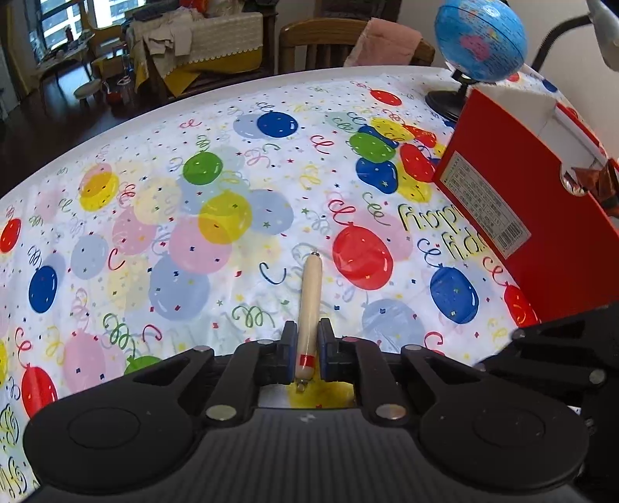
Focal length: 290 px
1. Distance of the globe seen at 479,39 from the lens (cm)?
It's roughly 22.4 cm from the lens.
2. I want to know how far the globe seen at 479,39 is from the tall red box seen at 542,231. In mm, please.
Approximately 249 mm.
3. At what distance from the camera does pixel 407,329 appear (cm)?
Around 17.7 cm.
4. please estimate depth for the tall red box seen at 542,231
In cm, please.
Around 16.9 cm.
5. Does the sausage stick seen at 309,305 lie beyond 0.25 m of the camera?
no
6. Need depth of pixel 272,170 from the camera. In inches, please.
9.7 in or so.
